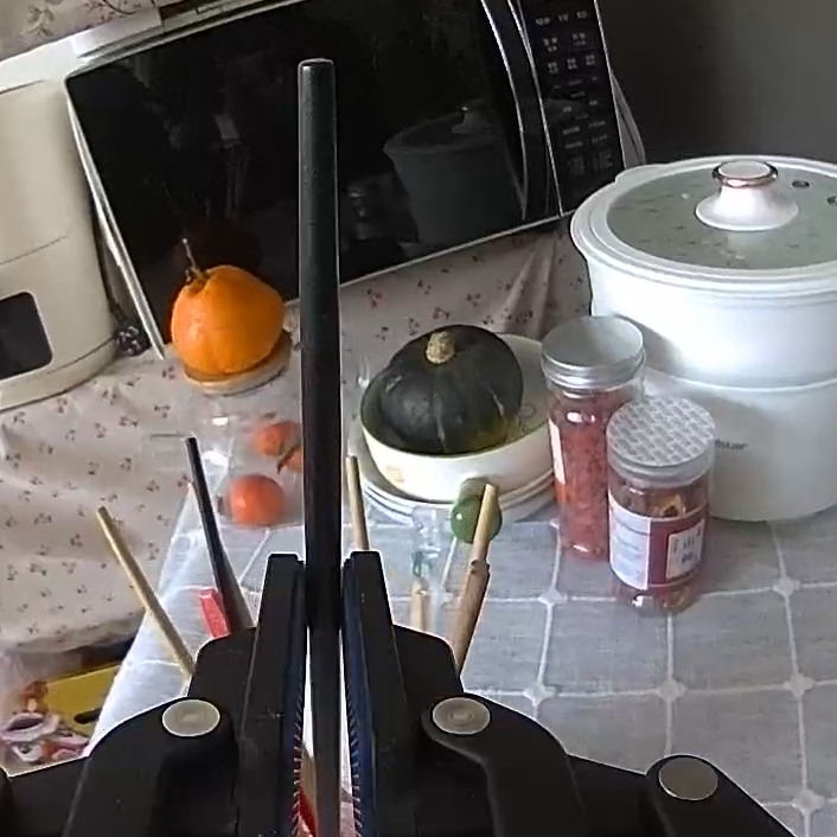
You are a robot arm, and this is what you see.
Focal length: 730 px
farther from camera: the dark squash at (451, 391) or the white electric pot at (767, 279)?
The dark squash

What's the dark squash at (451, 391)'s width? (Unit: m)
~0.107 m

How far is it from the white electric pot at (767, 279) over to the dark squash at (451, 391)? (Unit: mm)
~215 mm

